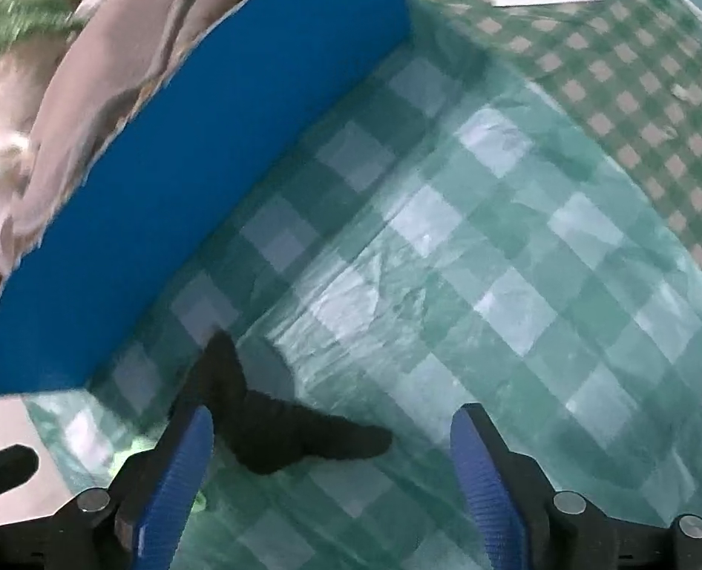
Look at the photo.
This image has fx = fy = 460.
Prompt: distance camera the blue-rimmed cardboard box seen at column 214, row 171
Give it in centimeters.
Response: 20.7 cm.

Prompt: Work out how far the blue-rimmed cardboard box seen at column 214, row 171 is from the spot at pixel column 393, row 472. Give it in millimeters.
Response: 172 mm.

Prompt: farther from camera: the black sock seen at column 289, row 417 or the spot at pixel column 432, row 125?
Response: The spot at pixel column 432, row 125.

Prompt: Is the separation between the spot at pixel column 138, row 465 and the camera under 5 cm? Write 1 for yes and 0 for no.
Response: 0

